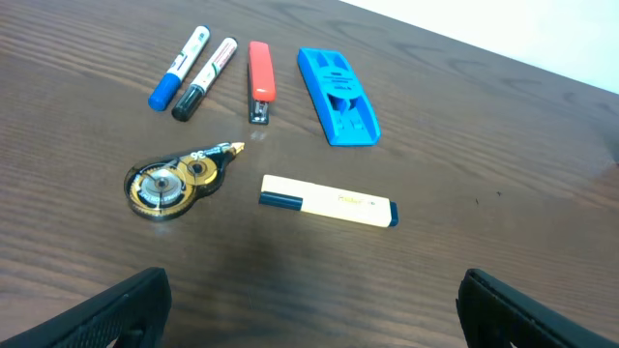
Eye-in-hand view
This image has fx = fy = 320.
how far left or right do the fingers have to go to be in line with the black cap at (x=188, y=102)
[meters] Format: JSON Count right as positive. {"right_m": -0.109}
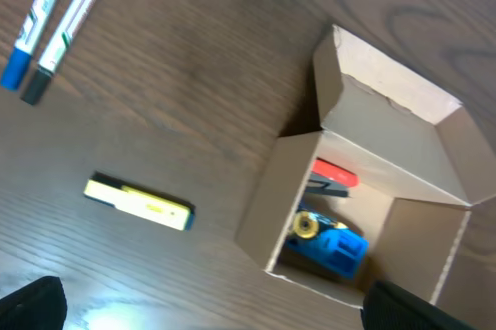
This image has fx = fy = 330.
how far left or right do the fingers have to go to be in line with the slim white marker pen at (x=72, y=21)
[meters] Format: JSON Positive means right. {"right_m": -0.135}
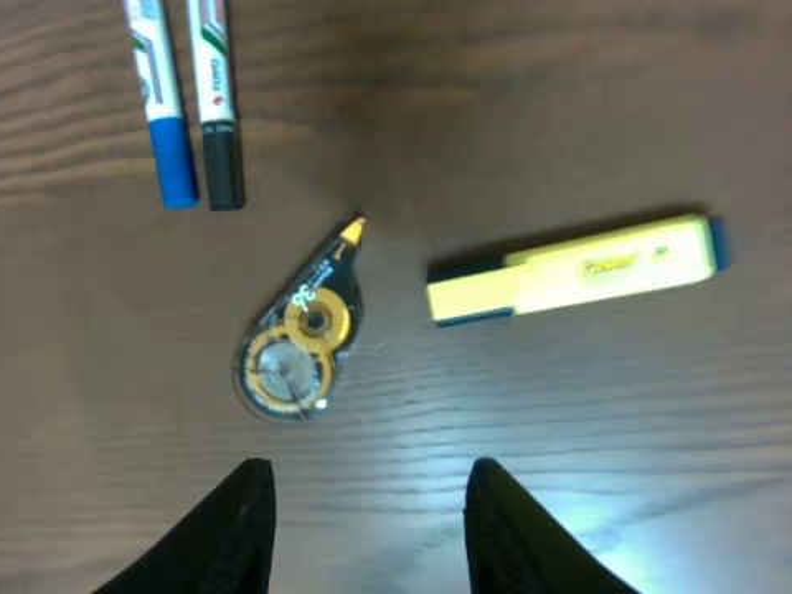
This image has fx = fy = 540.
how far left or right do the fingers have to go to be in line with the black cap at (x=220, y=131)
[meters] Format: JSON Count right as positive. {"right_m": -0.062}
